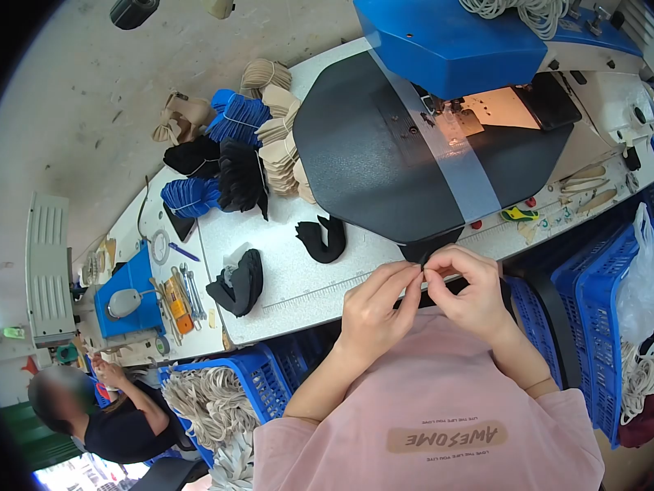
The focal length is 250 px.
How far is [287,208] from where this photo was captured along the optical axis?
0.450 m

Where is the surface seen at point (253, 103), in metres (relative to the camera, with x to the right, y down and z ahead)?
(-0.148, -0.273, 0.416)

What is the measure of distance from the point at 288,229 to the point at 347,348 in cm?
25.4

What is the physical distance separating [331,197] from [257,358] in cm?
51.7

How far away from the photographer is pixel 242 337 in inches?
18.77

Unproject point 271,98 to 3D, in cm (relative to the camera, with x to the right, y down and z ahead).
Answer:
(-10.6, -26.3, 38.8)

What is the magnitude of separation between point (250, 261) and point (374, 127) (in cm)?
32.1

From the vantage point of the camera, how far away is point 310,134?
0.245 meters

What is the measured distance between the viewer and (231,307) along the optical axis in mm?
433

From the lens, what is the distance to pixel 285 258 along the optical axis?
448 mm

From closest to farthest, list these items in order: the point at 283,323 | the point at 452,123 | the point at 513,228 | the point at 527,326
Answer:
the point at 452,123, the point at 513,228, the point at 283,323, the point at 527,326

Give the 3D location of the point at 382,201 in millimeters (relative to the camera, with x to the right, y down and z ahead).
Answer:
(49, -40, 219)

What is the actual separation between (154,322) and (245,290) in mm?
454

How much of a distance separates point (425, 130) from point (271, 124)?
0.927 feet

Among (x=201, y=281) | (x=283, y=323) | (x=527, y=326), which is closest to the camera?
(x=283, y=323)

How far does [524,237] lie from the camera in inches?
12.47

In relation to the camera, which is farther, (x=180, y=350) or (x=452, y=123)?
(x=180, y=350)

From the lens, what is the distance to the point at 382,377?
277 mm

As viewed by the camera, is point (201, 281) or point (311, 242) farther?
point (201, 281)

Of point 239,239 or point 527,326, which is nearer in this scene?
point 239,239

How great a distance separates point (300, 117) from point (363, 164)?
0.307 feet

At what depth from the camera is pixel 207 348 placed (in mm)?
518

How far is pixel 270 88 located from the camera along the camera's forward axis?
0.385 m
